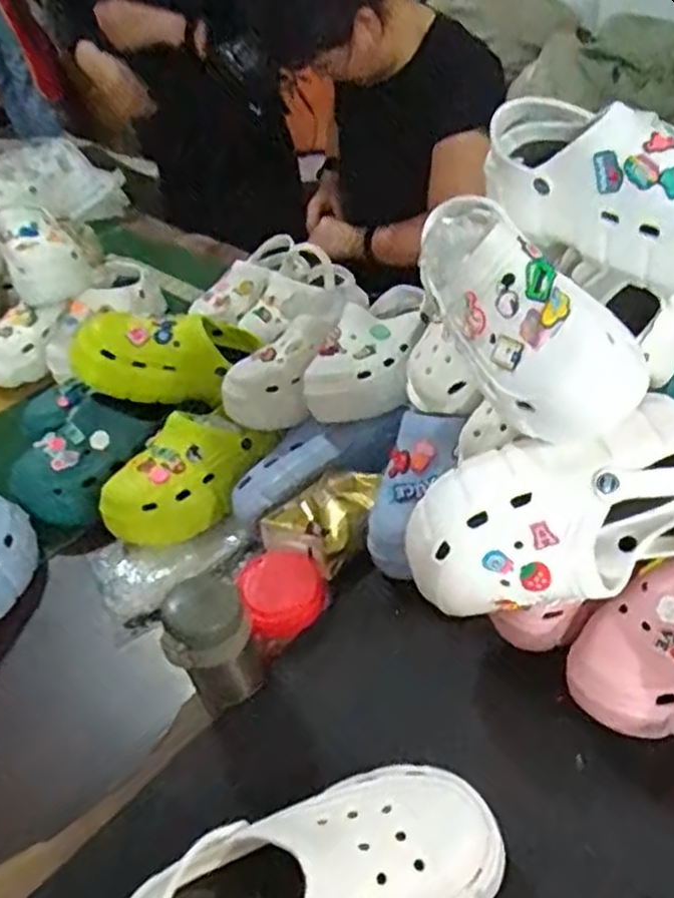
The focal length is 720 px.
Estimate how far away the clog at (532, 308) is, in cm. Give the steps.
Endpoints: (425, 221), (623, 419)
True span ≈ 21.9 cm
Span in the image = √((623 - 425)² + (419 - 221)²) = 280 px
Distance = focal length × true span / span in the image = 720 × 21.9 / 280 = 56.3 cm
